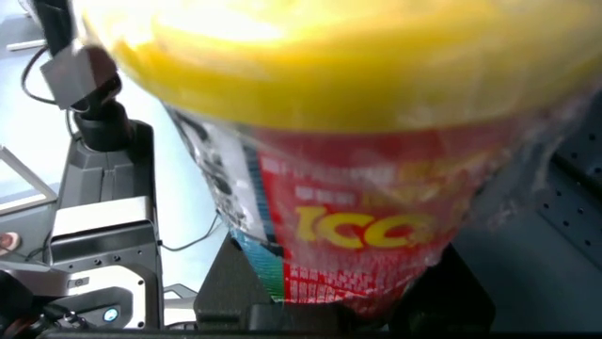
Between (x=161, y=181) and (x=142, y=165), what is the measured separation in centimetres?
106.7

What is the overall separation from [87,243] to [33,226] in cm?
135.0

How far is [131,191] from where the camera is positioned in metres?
0.542

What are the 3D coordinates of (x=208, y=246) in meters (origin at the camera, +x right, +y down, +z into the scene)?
(-0.395, 0.329, 1.344)

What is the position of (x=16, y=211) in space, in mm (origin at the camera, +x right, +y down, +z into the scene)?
(-1389, 197, 1506)

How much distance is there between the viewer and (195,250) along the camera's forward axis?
1335 millimetres

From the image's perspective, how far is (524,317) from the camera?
298mm

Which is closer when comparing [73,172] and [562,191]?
[562,191]

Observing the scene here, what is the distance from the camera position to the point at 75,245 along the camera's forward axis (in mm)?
477

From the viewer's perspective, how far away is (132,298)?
440mm

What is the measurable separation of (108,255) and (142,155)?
199 millimetres

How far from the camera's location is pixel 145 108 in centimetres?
191.3

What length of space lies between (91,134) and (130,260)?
24.5 centimetres

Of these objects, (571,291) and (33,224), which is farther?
(33,224)

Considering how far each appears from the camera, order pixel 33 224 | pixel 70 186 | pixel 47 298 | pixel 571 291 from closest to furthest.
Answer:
pixel 571 291, pixel 47 298, pixel 70 186, pixel 33 224

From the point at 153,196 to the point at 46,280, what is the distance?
0.622ft

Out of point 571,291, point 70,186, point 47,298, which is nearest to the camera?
point 571,291

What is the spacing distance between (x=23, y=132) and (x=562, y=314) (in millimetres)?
2501

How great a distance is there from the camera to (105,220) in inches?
19.63

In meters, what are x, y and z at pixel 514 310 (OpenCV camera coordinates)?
(0.214, 0.138, 0.302)

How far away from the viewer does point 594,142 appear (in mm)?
317

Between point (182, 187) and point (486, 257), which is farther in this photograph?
point (182, 187)

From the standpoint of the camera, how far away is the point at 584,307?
11.93 inches
